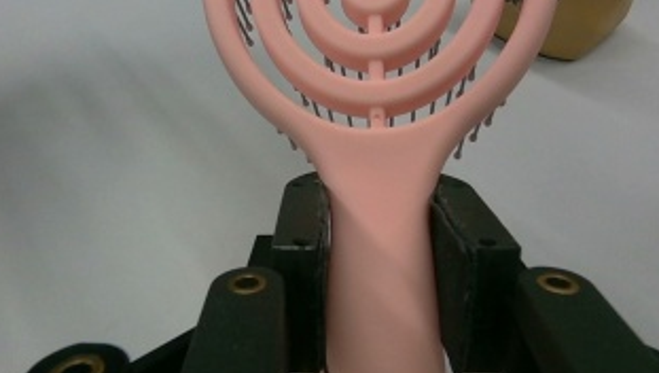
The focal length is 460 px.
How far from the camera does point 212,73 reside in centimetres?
29.3

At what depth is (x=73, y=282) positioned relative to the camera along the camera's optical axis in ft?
0.67

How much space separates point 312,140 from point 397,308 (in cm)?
3.9

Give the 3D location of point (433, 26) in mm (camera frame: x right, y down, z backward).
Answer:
(21, -33, -93)

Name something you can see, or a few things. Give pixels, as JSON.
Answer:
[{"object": "hairbrush", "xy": [384, 66]}]

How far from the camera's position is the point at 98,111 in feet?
0.92

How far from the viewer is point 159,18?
34.9 cm

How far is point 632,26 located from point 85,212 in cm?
32.5

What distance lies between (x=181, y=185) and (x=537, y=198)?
0.17 meters

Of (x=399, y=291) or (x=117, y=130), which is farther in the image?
(x=117, y=130)

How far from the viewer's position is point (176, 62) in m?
0.31

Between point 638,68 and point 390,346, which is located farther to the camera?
point 638,68

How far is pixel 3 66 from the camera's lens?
0.33 m

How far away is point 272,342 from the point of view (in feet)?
0.19

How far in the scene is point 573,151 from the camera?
215 mm

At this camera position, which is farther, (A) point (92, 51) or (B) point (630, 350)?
(A) point (92, 51)

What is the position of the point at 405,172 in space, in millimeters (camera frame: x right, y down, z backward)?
(15, -3, -94)

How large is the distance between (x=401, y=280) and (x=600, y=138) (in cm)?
18.0
